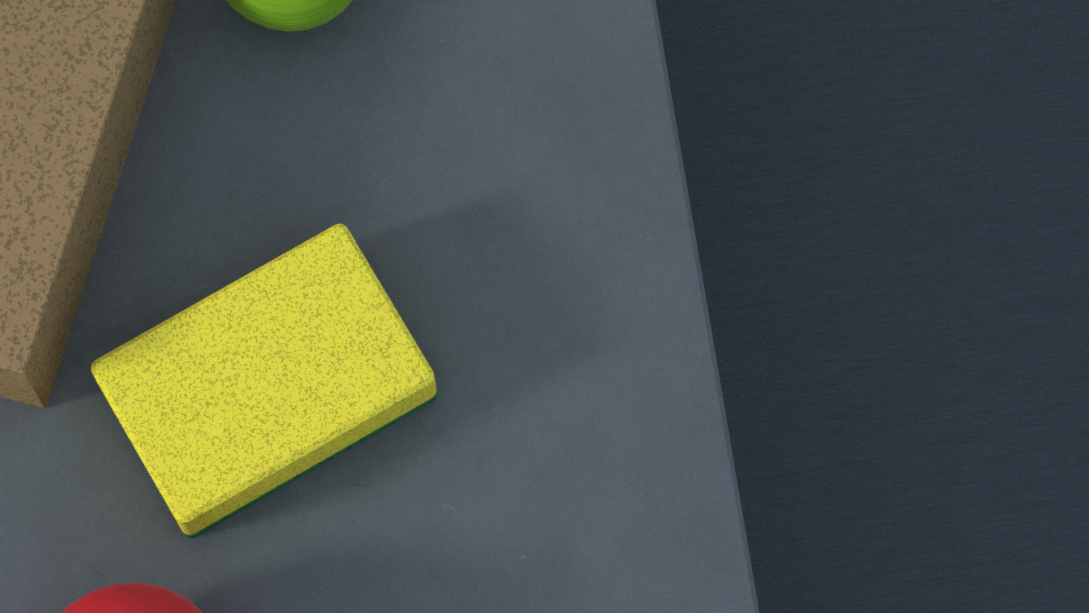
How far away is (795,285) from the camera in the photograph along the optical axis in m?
2.280

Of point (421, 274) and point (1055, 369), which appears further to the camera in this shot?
point (1055, 369)

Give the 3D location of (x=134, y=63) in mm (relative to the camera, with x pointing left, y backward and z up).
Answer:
(159, -1576, 95)

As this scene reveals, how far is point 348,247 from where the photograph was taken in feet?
5.134

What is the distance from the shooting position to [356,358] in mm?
1554

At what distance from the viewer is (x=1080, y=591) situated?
87.95 inches

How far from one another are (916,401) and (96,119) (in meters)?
0.816

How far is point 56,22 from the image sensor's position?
1561mm

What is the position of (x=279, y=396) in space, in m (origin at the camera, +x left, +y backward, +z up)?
(0.101, -1.550, -0.034)

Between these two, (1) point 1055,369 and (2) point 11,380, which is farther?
(1) point 1055,369

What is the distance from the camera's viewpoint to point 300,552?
156.9 cm

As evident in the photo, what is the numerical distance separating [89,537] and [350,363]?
0.407ft

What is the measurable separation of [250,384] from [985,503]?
2.578 feet

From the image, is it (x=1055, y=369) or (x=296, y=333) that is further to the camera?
(x=1055, y=369)

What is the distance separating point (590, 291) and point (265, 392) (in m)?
0.137

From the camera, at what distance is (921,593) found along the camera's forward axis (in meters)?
2.235

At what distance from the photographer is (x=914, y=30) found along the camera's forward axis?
2316mm
